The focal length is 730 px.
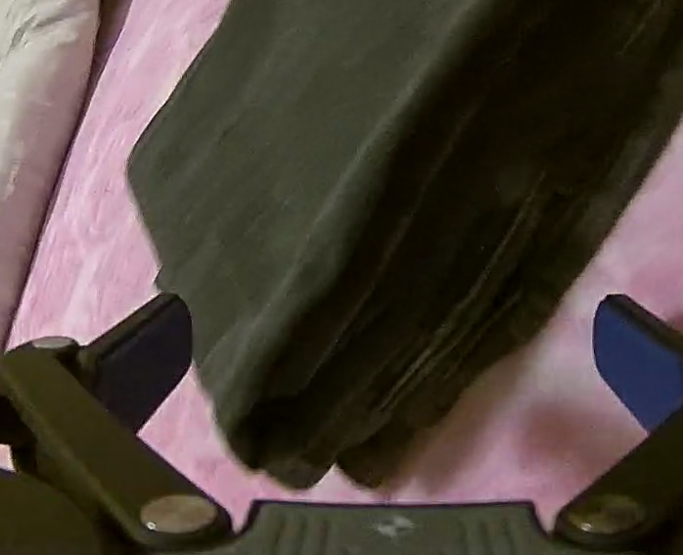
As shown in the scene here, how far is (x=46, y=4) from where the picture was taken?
838 millimetres

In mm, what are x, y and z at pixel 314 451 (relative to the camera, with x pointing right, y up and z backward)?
(-8, -49, -203)

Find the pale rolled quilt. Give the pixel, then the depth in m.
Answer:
[17, 14], 0.857 m

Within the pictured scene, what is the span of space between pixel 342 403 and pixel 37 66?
763mm

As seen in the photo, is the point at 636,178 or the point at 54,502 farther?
the point at 636,178

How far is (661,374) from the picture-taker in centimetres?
10.7

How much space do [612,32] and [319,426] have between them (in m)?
0.131

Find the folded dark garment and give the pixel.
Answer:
(486, 14)

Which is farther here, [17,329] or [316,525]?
[17,329]

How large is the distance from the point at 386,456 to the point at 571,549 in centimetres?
14.8

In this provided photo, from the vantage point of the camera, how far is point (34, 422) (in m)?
0.085

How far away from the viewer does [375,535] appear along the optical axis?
67 millimetres

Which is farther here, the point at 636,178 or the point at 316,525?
the point at 636,178

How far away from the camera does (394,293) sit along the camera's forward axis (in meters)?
0.191

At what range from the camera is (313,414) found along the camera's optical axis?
200 millimetres

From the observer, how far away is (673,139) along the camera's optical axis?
17.0 cm

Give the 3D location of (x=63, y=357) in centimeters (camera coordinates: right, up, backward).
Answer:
(-4.1, -1.3, -10.3)

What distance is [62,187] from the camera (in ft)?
2.489

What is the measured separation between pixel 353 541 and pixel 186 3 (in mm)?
672
